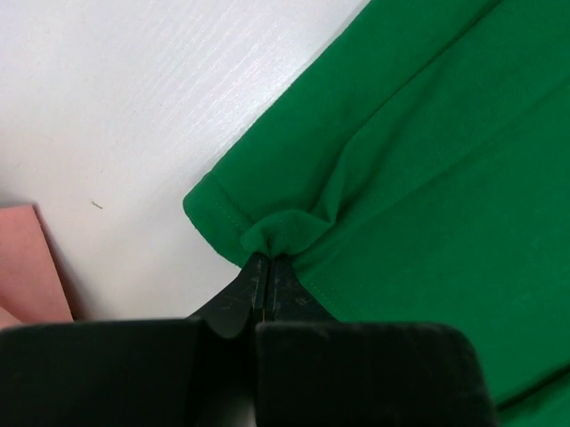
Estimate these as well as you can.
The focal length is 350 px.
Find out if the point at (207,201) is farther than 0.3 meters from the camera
no
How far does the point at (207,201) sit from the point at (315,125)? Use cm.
6 centimeters
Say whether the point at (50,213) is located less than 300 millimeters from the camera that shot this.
yes
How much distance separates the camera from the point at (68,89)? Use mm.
159 millimeters
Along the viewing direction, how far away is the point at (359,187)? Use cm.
15 centimeters
